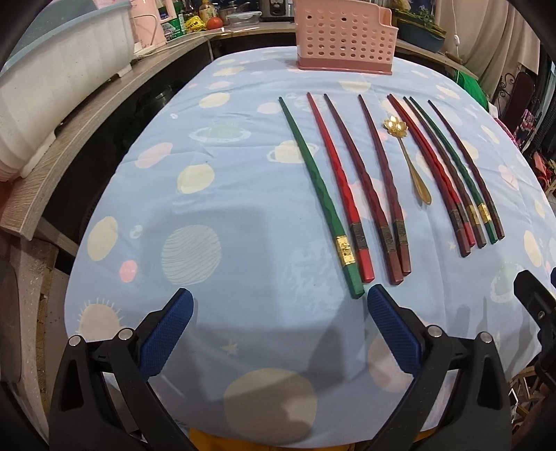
From pixel (458, 256), how far is pixel (297, 108) in cm? Format: JSON
=> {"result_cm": 22.0}
Quick one: depth of pixel (297, 108) in cm? Format: JSON
=> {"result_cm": 22.0}
From the camera, how far is pixel (458, 256) in cm? Format: JSON
=> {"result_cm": 11.7}
Along the viewing direction, how far away is pixel (306, 286) in cm? Format: JSON
=> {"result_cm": 12.1}
pixel (215, 205) further from lens than pixel (395, 99)
Format: JSON
=> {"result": false}
am i right that pixel (280, 312) is further from camera than pixel (330, 201)
Format: JSON
=> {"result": false}
What distance is there between pixel (330, 201) and pixel (215, 205) in cm? Format: JSON
=> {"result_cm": 8.4}
